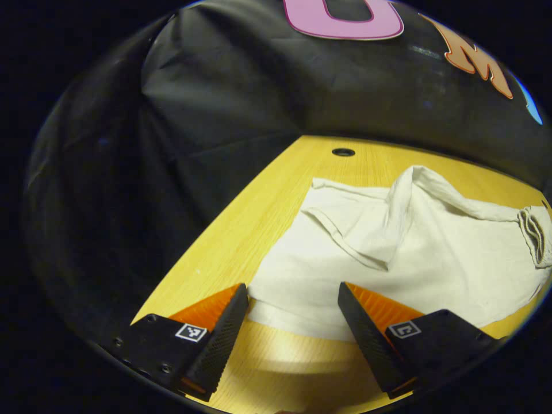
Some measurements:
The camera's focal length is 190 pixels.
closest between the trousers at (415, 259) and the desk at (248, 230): trousers
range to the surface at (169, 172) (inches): 19.3
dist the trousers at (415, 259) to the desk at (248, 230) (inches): 7.1
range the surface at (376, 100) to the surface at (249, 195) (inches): 14.9
